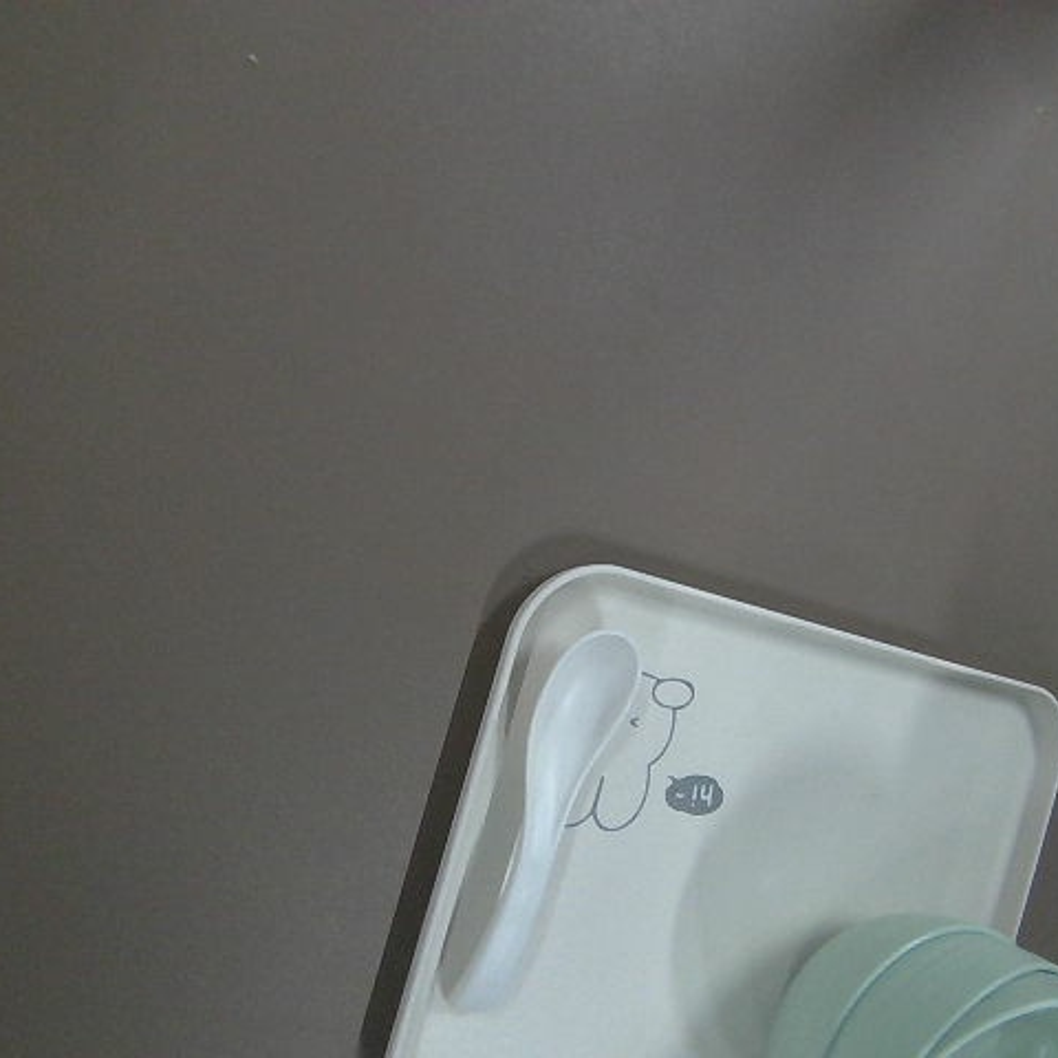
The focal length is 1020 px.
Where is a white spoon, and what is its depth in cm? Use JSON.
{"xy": [585, 699], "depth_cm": 36.4}
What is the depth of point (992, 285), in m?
0.455
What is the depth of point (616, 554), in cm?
38.3
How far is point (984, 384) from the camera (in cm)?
45.9
